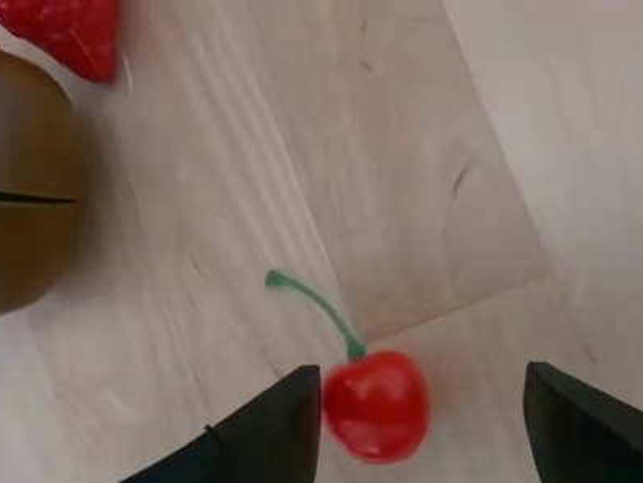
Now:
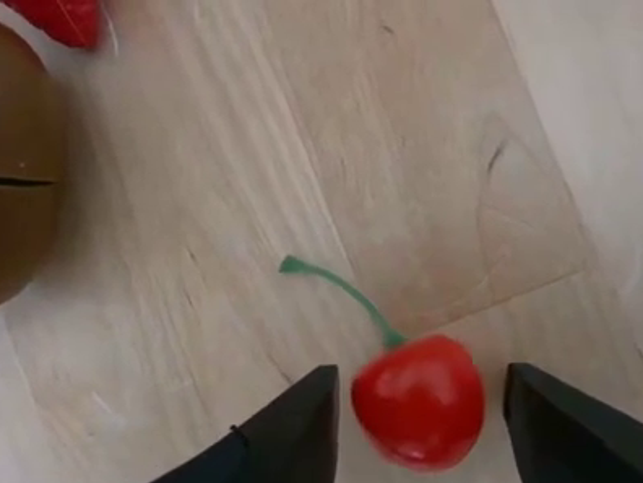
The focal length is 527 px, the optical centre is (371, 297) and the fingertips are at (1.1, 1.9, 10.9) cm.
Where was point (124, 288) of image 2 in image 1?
[134, 294]
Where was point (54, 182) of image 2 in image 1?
[75, 200]
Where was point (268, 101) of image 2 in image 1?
[263, 129]
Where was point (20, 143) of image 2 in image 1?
[47, 166]
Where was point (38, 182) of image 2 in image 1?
[61, 200]
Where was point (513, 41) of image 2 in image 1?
[476, 77]
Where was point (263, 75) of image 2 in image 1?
[259, 105]
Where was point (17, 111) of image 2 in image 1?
[46, 139]
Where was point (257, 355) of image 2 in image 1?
[251, 354]
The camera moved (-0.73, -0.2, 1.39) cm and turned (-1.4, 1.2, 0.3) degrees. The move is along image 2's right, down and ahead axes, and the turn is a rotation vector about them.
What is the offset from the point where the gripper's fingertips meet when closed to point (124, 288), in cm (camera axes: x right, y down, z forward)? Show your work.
Same point in image 1: (134, 294)
Lens distortion: small
Corrected for the turn = (134, 294) rotated by (1.4, -1.2, -0.3) degrees = (120, 282)
Disparity in y = 282 - 288 = -6 px, too small to triangulate
Depth by eye ~ 12.8 cm
Right of the camera = (x - centre x) * depth / focal length = (124 - 371) * 12.8 / 527 = -6.0 cm
Down from the camera = (y - centre y) * depth / focal length = (288 - 297) * 12.8 / 527 = -0.2 cm
From the fingertips = (right, down, depth) - fingertips = (-6.0, -0.2, 12.8) - (1.1, 1.9, 10.9) = (-7.1, -2.1, 1.9) cm
Would the fingertips close on that exact spot? no
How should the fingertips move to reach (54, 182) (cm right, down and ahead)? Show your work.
Same point in image 1: (75, 200)
Lens distortion: small
Corrected for the turn = (75, 200) rotated by (1.4, -1.2, -0.3) degrees = (58, 187)
Disparity in y = 187 - 182 = 5 px, too small to triangulate
Depth by eye ~ 11.5 cm
Right of the camera = (x - centre x) * depth / focal length = (54 - 371) * 11.5 / 527 = -6.9 cm
Down from the camera = (y - centre y) * depth / focal length = (182 - 297) * 11.5 / 527 = -2.5 cm
From the fingertips = (right, down, depth) - fingertips = (-6.9, -2.5, 11.5) - (1.1, 1.9, 10.9) = (-8.0, -4.4, 0.6) cm
Would the fingertips close on that exact spot? no
